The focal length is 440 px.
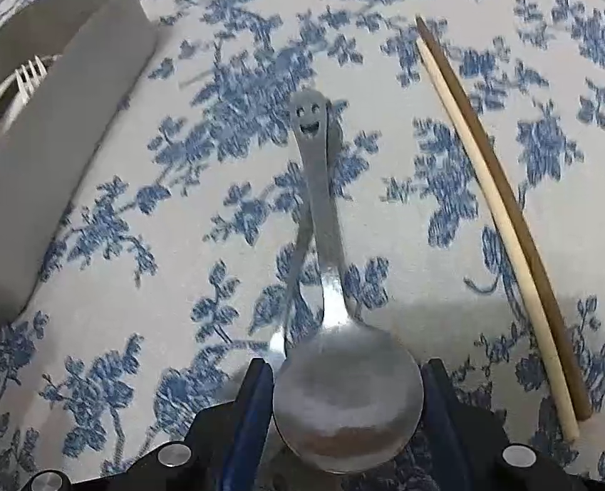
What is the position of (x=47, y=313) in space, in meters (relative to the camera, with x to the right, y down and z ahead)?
(-0.116, 0.029, 0.173)

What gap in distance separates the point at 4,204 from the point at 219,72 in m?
0.129

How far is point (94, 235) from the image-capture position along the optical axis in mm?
186

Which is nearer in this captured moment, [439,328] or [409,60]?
[439,328]

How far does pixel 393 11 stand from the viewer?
22.3cm

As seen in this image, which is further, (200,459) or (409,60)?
(409,60)

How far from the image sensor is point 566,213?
0.147 metres

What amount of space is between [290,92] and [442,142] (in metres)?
0.077

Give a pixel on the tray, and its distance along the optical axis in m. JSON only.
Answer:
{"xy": [13, 184], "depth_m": 0.161}

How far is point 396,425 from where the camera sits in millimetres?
104

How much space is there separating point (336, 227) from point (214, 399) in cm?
7.6

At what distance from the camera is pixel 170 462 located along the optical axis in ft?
0.241

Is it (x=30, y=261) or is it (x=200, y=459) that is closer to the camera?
(x=200, y=459)

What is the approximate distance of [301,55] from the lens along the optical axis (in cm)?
21.6

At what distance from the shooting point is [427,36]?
0.660ft

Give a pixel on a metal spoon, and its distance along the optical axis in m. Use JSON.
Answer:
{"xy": [345, 403], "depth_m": 0.108}

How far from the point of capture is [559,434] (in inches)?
4.43

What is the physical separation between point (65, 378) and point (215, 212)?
94 mm

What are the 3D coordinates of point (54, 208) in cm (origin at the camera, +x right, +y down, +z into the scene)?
(-12.1, -1.9, 19.0)
